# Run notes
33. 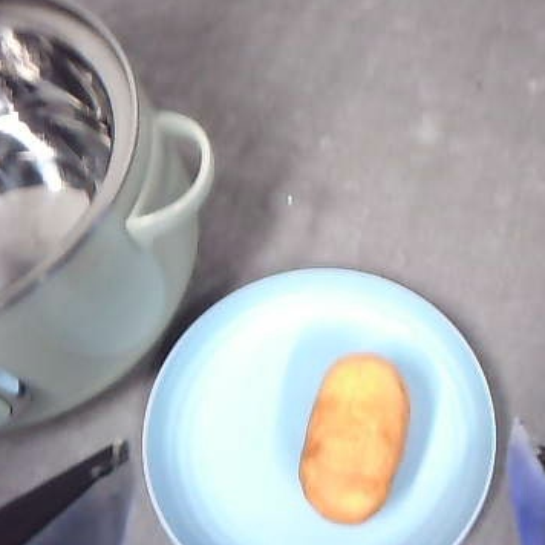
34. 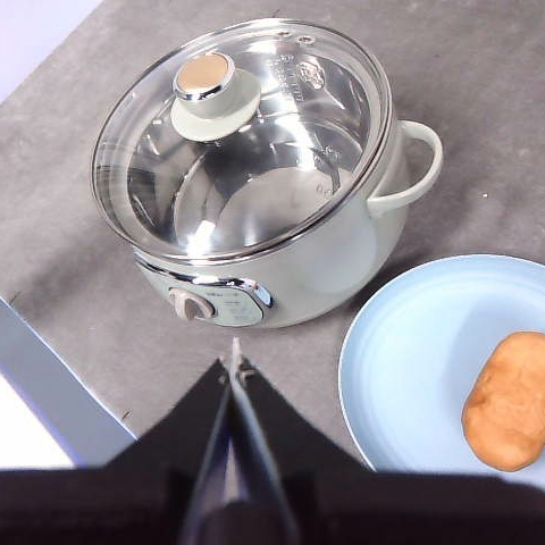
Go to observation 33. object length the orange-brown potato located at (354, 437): 8.8 cm
